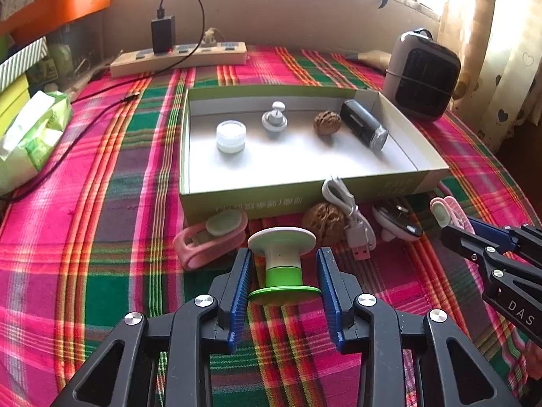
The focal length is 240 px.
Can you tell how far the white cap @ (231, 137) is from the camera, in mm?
~200 mm
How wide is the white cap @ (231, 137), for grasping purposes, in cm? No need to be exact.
~3 cm
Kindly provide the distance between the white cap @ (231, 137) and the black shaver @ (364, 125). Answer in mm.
~139 mm
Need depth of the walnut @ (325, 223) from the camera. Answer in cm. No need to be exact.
~14 cm
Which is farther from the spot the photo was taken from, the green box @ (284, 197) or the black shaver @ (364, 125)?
the black shaver
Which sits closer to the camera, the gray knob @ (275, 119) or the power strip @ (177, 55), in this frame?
the gray knob
